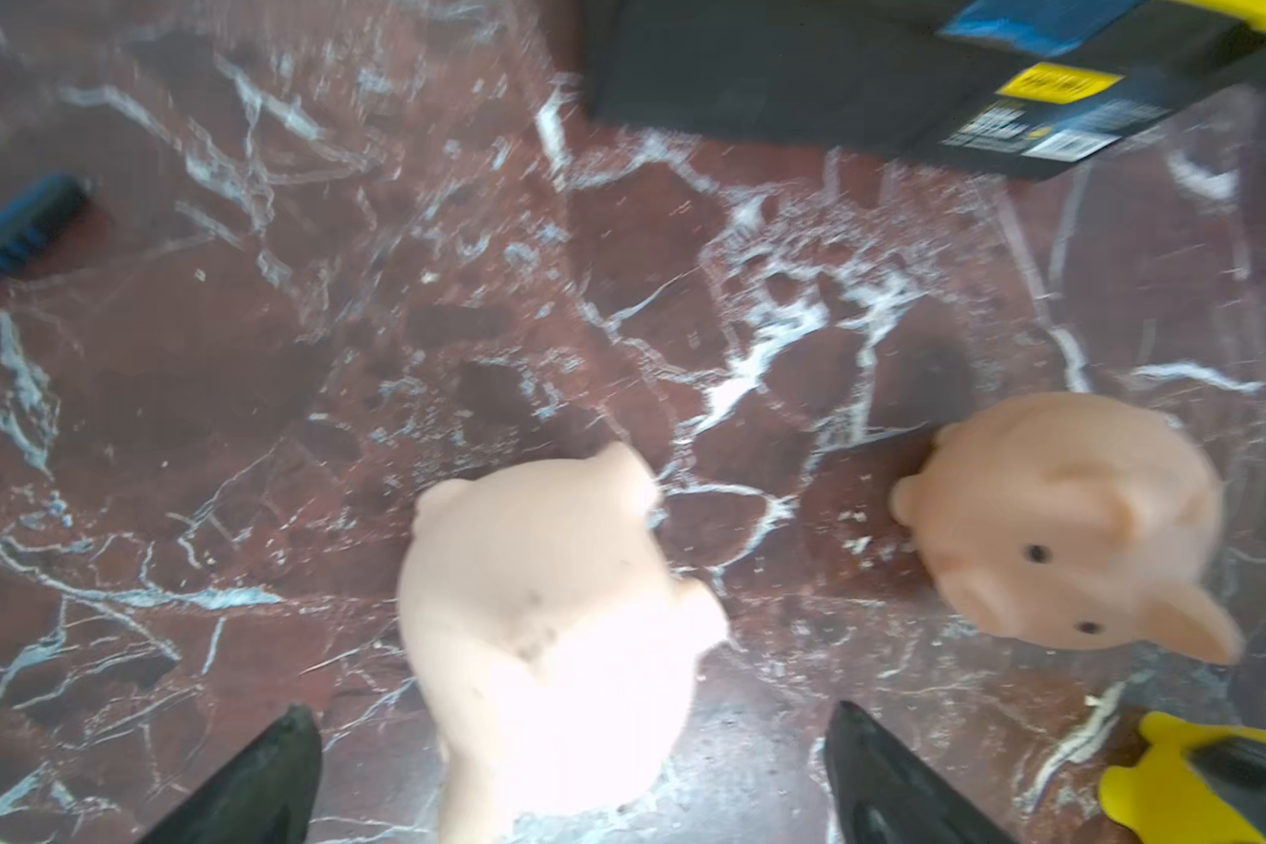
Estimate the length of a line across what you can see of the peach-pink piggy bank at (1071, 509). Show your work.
Real span ≈ 10.9 cm
Opposite edges: (1059, 647), (1083, 394)
Apparent span = √((1083 - 1059)² + (647 - 394)²) = 254 px
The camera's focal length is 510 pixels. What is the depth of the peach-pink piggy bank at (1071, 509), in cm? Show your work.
Distance from the camera = focal length × real span / apparent span = 510 × 10.9 / 254 = 21.9 cm
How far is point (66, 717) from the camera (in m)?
0.203
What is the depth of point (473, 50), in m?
0.277
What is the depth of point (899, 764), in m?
0.076
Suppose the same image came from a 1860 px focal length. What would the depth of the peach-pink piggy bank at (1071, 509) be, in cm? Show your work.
Distance from the camera = focal length × real span / apparent span = 1860 × 10.9 / 254 = 79.8 cm
